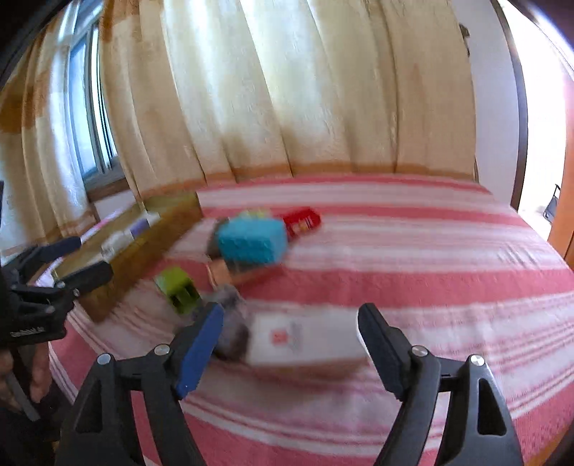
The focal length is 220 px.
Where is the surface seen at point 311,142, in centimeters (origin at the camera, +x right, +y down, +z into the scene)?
(5.3, -25.1, 48.5)

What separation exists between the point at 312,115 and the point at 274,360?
49.0 centimetres

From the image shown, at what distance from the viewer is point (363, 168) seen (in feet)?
1.646

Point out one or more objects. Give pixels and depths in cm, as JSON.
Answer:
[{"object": "white box", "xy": [305, 339], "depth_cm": 13.5}]

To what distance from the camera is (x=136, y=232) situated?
301mm

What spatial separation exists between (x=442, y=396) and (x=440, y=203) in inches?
13.74

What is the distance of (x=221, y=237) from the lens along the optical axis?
0.219 m

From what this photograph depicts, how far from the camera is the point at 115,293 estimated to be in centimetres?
21.1

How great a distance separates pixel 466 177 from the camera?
438 mm

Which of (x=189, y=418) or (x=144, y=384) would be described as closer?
(x=144, y=384)

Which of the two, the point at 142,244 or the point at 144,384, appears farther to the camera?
the point at 142,244

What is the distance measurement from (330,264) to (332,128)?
0.365 meters

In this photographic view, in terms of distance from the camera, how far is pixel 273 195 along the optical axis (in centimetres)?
44.3

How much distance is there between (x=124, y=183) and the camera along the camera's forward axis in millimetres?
686

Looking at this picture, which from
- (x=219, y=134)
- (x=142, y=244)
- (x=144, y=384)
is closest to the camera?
(x=144, y=384)

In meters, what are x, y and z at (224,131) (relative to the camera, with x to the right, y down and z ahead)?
(-0.174, -0.308, 0.514)

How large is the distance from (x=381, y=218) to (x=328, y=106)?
0.965 ft

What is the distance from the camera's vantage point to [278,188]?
1.565ft
